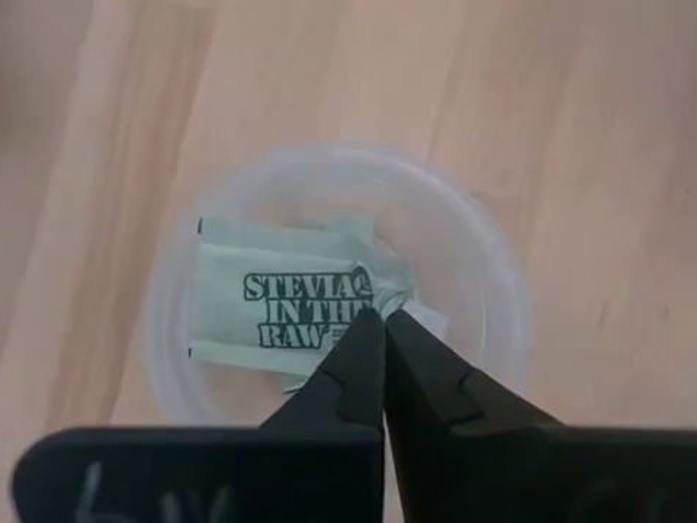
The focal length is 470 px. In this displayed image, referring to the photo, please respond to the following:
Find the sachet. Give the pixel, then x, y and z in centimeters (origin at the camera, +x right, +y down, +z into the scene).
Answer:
(285,308), at (-1.5, 1.1, 10.7)

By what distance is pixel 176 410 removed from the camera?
7.03 inches

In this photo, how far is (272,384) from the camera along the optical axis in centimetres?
17.8

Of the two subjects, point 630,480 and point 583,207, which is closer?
point 630,480

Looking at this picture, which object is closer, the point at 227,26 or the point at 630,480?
the point at 630,480

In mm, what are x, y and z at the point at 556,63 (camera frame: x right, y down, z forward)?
(83, -79, 190)

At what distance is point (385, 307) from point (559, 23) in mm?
156

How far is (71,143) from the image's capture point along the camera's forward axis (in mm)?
178

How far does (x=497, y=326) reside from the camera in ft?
0.62

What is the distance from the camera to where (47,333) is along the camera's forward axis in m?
0.18

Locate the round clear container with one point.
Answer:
(488, 314)

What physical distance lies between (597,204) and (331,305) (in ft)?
0.45

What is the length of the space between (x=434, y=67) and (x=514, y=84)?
3.3 centimetres

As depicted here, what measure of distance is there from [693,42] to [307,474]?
9.35 inches

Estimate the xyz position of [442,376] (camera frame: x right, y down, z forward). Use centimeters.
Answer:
(1.4, 1.8, 7.3)

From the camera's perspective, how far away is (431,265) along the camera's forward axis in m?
0.19

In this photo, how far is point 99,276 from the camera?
17.8cm

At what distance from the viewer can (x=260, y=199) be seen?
7.21 inches
